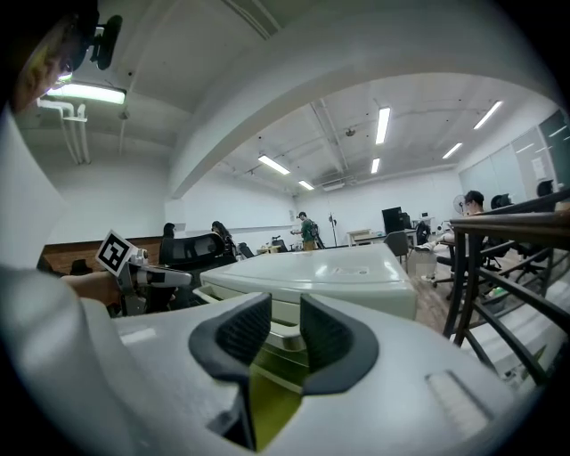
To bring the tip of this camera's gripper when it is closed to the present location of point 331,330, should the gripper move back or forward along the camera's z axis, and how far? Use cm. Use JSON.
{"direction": "back", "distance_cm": 4.4}

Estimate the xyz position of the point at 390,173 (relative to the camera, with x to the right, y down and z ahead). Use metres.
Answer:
(4.271, -2.200, 4.438)

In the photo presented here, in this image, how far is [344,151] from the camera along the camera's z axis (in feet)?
12.743

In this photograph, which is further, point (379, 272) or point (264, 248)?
point (264, 248)

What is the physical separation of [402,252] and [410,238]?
2.514 feet

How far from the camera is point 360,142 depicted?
3409mm

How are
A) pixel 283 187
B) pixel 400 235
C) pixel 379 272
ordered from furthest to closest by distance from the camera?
1. pixel 283 187
2. pixel 400 235
3. pixel 379 272

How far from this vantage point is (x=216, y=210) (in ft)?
10.078

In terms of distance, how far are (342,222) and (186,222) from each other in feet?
17.969

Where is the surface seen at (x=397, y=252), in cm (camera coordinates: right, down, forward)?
(194.8, 44.7, 191.8)

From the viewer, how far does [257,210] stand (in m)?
4.283

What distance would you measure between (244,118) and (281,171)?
263.0 cm

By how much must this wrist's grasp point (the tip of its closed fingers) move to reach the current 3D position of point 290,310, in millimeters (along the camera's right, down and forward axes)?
(13, 51, 44)

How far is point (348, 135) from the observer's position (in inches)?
91.33

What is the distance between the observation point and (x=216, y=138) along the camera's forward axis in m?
1.230

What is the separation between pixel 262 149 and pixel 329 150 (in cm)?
204.7

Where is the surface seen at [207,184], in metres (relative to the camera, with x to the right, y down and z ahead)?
(-1.937, -1.034, 2.921)

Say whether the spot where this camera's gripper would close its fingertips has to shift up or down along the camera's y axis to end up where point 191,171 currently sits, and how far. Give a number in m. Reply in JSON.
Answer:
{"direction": "up", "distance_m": 0.829}

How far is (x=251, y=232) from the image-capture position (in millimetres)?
4071

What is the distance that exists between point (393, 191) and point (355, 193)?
1565mm

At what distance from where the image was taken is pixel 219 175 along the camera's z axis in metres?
3.244

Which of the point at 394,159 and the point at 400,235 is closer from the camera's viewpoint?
the point at 400,235

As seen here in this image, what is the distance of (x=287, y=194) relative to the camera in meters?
5.910

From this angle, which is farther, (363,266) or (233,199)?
(233,199)

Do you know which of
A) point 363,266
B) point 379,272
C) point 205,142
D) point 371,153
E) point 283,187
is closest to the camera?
point 379,272

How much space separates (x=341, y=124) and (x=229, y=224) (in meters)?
3.865

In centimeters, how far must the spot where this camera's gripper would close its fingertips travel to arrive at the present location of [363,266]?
14.0
